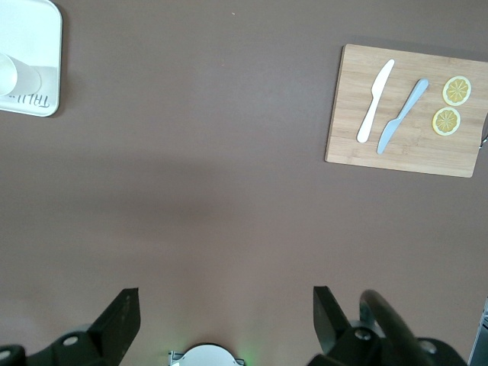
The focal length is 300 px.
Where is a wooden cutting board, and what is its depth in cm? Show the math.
Location: (415, 149)
Endpoints: (402, 169), (417, 53)
Apparent size = √((417 − 402)² + (169 − 53)²) = 117 px
Real size ≈ 24.1 cm
Depth = focal length × real size ÷ apparent size = 300 × 24.1 ÷ 117 = 61.8 cm
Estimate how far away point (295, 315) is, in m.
0.720
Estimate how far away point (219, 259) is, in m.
0.684
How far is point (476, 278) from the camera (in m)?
0.716
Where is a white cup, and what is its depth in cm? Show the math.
Location: (19, 78)
Endpoints: (20, 61), (20, 94)
Apparent size = 94 − 61 = 33 px
Real size ≈ 6.2 cm
Depth = focal length × real size ÷ apparent size = 300 × 6.2 ÷ 33 = 56.4 cm
